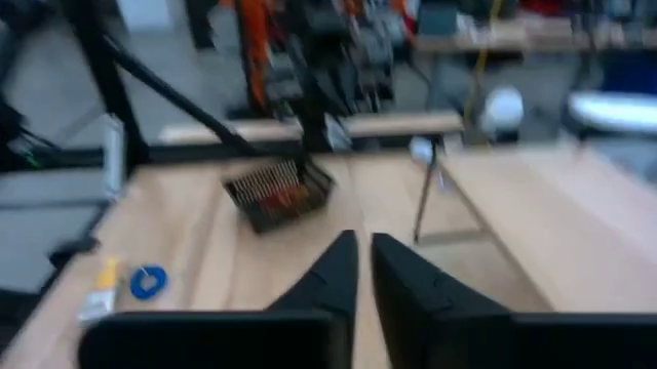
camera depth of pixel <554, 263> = 25.7cm.
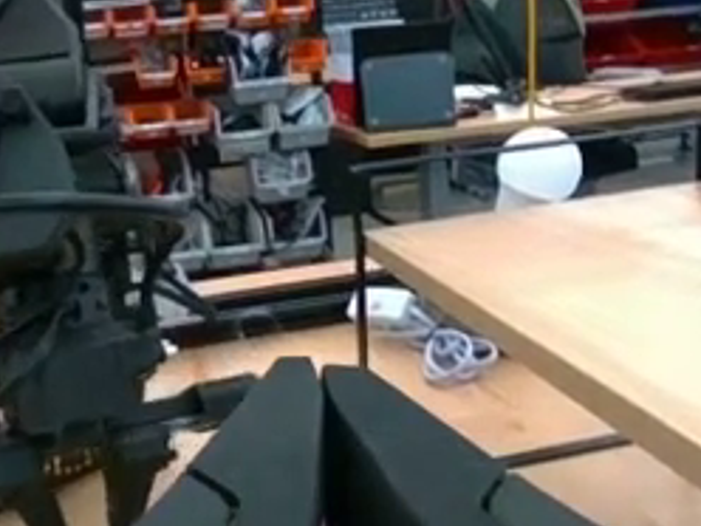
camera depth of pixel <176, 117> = 217.0cm.
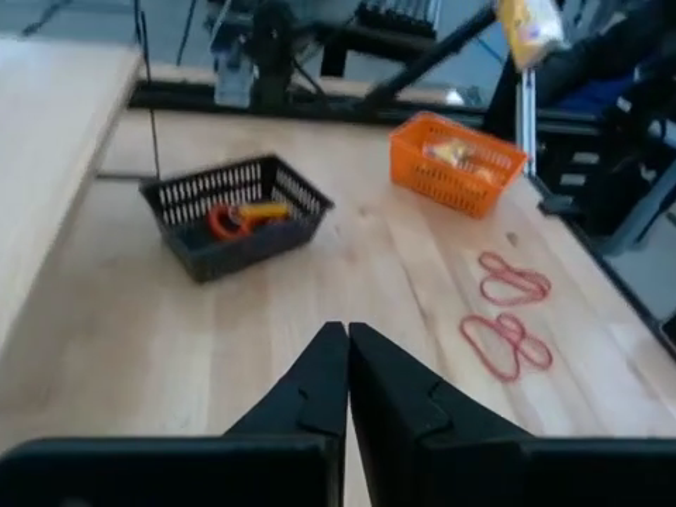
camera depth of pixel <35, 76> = 34.6cm.
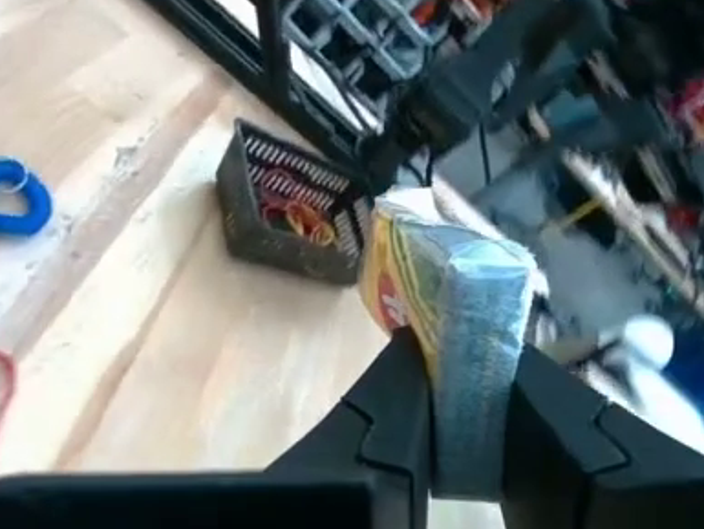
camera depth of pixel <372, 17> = 203.0cm.
